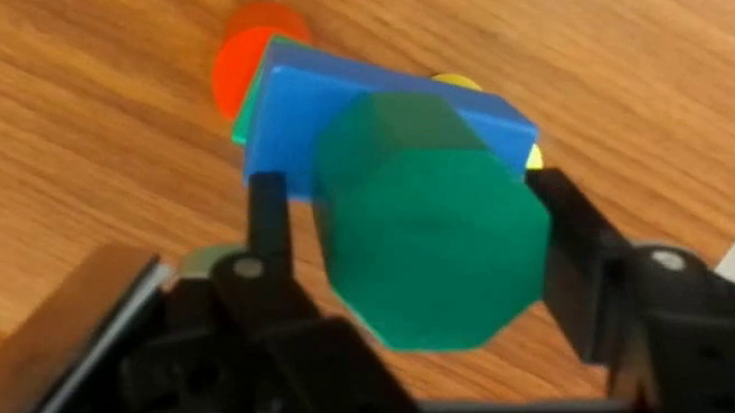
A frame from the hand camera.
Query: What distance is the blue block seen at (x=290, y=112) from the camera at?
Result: The picture puts the blue block seen at (x=290, y=112) at a depth of 174 millimetres.
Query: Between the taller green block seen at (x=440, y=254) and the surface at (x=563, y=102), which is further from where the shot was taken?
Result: Comparing the surface at (x=563, y=102) with the taller green block seen at (x=440, y=254), the object at greater depth is the surface at (x=563, y=102).
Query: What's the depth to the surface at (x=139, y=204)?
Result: The scene depth at the surface at (x=139, y=204) is 303 millimetres.
